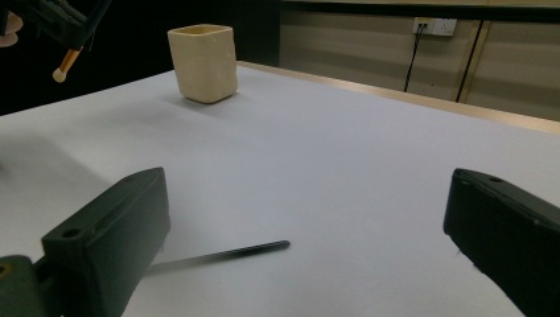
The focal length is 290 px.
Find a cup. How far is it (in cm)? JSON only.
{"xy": [201, 42], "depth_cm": 41.9}
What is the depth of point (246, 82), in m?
0.567
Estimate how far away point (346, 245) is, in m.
0.225
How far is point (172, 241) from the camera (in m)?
0.235
